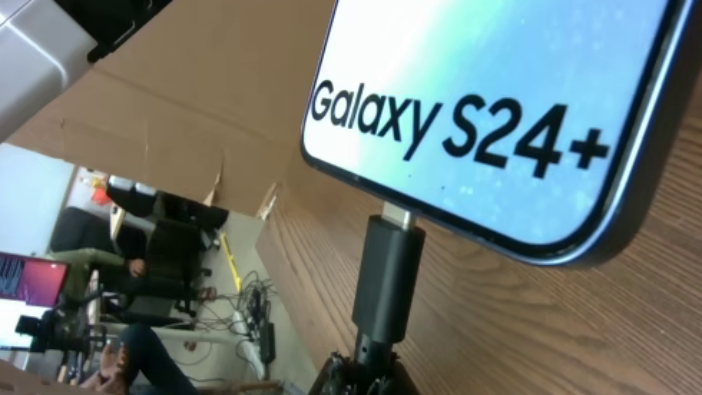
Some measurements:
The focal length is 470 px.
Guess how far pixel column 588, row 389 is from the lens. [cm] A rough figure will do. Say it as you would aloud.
Thirty-one centimetres.
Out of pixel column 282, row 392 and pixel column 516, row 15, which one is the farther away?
Pixel column 282, row 392.
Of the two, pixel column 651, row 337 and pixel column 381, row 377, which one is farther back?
Pixel column 651, row 337.
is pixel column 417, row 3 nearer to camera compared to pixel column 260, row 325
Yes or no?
Yes.
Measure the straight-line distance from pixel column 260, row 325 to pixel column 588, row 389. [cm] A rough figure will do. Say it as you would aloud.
Two hundred thirty-five centimetres.
